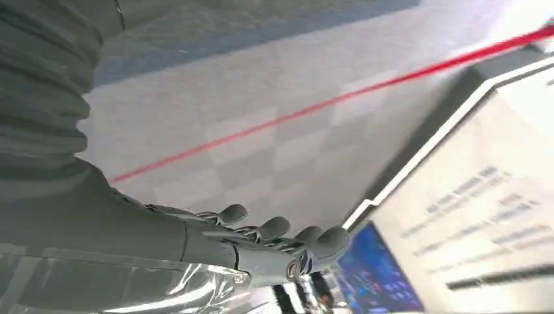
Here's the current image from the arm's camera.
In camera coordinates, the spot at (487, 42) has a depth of 8ft.
